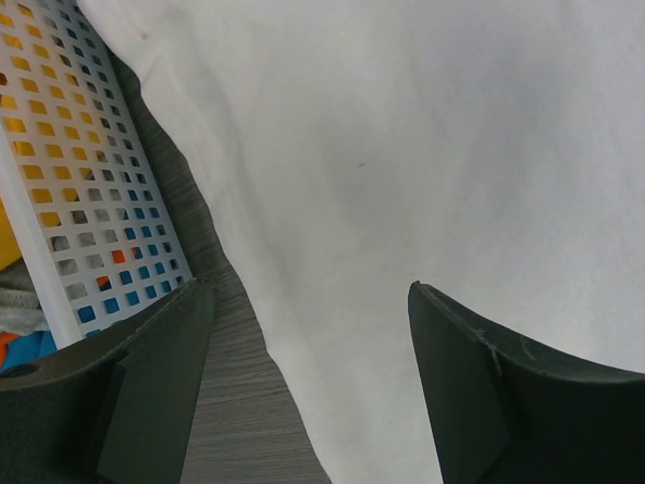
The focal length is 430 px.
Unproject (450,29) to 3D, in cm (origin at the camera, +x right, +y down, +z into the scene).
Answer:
(5.4, -8.8, 17.7)

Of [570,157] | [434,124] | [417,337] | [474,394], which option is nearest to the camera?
[474,394]

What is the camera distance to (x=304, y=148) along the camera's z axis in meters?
0.217

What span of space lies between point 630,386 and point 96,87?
263mm

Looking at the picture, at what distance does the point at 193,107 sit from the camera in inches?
9.42

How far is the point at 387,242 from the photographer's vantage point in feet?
0.673

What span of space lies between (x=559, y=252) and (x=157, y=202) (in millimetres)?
208

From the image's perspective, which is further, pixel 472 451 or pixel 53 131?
pixel 53 131

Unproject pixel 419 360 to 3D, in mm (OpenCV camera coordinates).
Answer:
(31, 38, 137)

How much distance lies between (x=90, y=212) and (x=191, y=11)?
0.126 metres

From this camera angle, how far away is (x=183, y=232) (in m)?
0.264

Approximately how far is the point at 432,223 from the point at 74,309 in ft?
0.508

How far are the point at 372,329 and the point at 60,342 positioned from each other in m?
0.136

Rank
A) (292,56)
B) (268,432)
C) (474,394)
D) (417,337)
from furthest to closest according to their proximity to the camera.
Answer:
(268,432)
(292,56)
(417,337)
(474,394)

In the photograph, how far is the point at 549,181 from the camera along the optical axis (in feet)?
0.557

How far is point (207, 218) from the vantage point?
0.832ft

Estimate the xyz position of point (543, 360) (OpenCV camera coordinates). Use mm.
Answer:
(42, 22, 81)

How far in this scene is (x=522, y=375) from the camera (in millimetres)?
71

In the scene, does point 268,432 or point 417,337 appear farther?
point 268,432

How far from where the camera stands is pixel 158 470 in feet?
0.325

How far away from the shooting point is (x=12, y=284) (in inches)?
7.25

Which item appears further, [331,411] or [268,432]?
[268,432]

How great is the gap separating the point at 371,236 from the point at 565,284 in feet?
0.280
